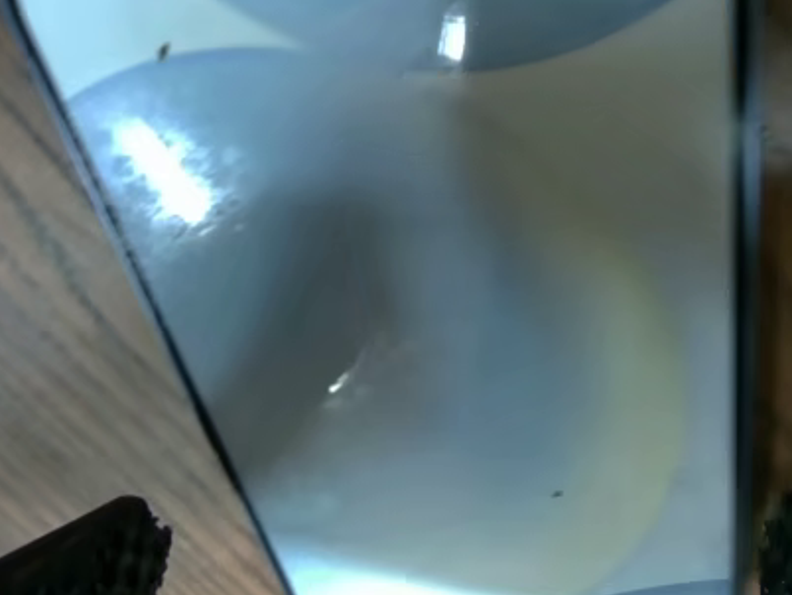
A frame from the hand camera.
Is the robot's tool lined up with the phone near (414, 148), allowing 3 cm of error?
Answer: nope
